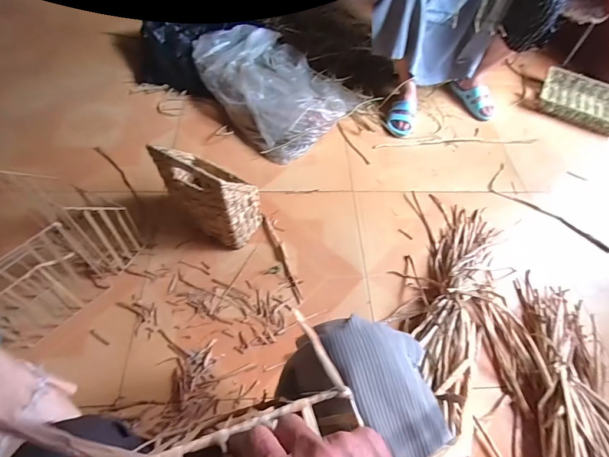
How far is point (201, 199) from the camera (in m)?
0.839
